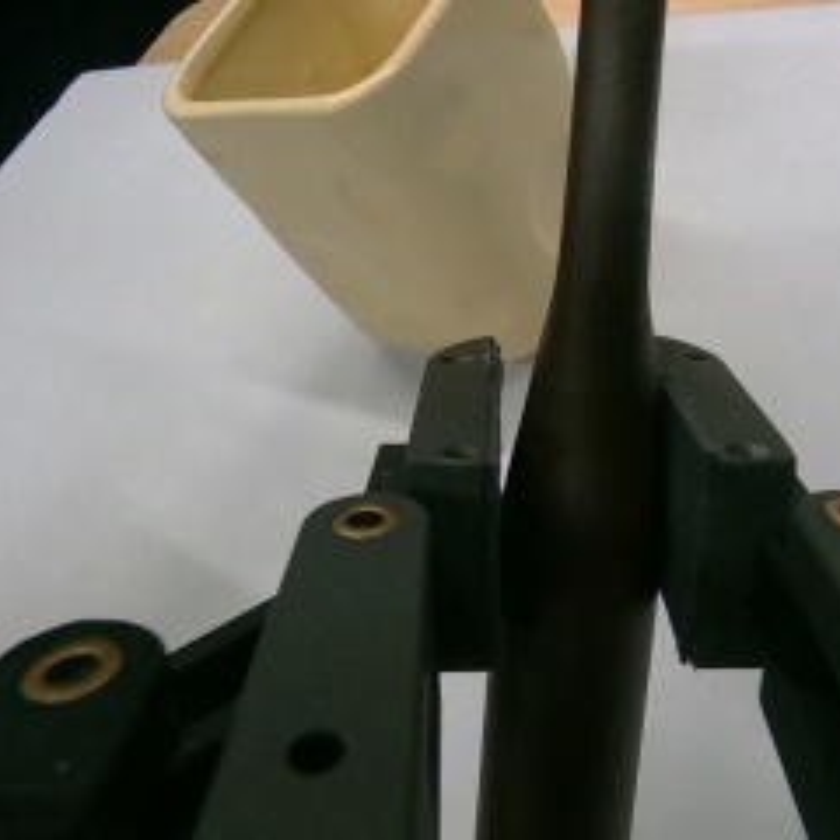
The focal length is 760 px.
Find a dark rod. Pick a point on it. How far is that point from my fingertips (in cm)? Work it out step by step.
Where the fingertips would meet: at (573, 464), depth ≈ 11.2 cm
Dark rod: at (582, 519), depth ≈ 8.6 cm
Forward = object depth - fingertip depth = 8.6 - 11.2 = -2.6 cm
Right of the fingertips ≈ -0.1 cm
Down from the fingertips ≈ 0.5 cm
Total distance = √(forward² + right² + down²) = √((-2.6)² + (-0.1)² + 0.5²) = 2.6 cm
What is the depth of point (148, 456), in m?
0.297
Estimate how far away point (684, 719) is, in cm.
17.9
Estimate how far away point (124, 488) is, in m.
0.293
